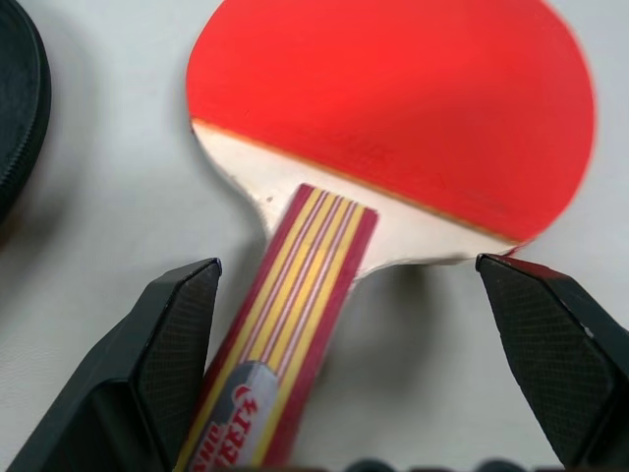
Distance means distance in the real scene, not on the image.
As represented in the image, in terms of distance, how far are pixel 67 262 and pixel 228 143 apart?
0.058m

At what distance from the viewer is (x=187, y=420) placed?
73 mm

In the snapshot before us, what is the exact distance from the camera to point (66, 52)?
13.6cm

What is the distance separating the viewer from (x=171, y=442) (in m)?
0.069

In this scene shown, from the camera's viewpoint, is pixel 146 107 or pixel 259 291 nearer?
pixel 259 291

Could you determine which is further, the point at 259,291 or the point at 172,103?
the point at 172,103

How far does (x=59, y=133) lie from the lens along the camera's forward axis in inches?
4.91

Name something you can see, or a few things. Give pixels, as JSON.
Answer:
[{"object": "table tennis paddle", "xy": [393, 108]}]

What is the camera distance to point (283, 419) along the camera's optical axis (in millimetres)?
81

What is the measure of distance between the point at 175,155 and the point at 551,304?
0.112m

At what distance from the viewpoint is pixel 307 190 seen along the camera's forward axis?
10.9cm

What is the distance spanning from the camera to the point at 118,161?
0.124m

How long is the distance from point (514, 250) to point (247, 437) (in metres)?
0.082

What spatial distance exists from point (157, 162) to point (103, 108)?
0.093ft

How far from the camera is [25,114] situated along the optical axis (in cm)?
11.6

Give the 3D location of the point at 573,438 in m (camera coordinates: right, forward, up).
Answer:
(0.046, 0.067, -0.035)

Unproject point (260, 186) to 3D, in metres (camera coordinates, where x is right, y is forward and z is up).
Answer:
(-0.014, 0.110, 0.014)

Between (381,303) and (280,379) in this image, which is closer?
(280,379)
